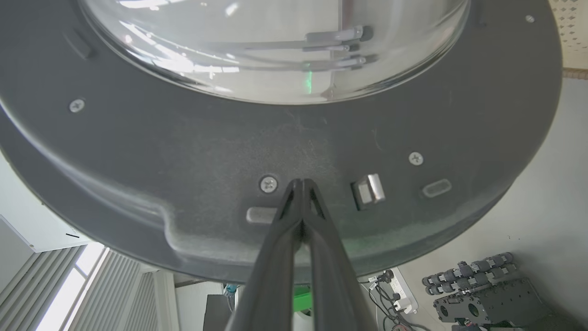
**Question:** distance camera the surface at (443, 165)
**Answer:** Roughly 5.6 inches.

